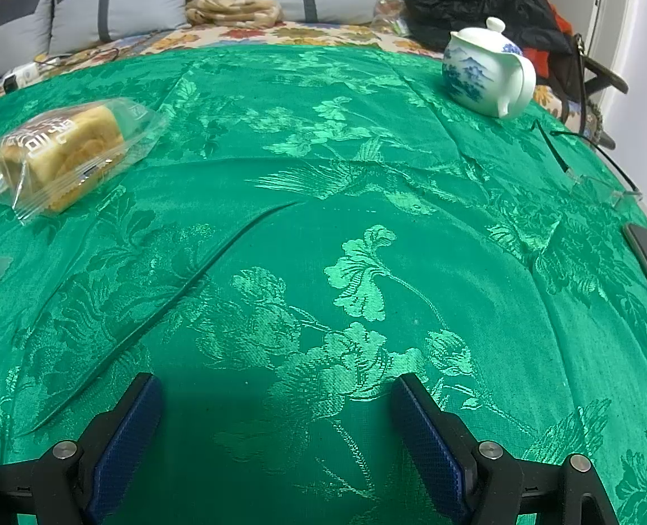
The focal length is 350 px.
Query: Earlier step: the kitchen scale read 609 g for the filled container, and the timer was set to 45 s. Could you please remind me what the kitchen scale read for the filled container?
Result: The kitchen scale read 609 g.
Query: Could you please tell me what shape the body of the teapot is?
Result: The teapot has a rounded body.
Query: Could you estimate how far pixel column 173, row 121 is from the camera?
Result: 24.4 cm
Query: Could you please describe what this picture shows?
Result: Two dark gripper fingers with blue pads reach over a shiny floral-patterned green cloth, with a wrapped bread item on the left, a white and blue teapot at the upper right, and a pair of glasses near the right edge.
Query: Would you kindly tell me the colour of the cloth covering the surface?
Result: The cloth is green.
